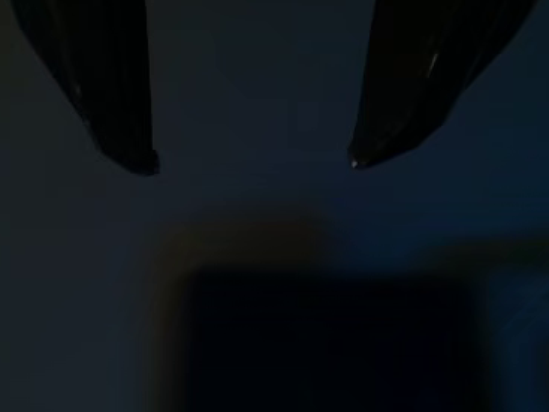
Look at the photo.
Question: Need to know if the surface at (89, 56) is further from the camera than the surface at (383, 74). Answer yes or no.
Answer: no

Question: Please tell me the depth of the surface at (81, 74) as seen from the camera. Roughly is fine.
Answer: 7 centimetres

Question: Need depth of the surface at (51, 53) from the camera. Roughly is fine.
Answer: 6 centimetres

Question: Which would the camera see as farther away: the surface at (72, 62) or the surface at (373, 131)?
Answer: the surface at (373, 131)

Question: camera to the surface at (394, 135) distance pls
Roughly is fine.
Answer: 9 centimetres

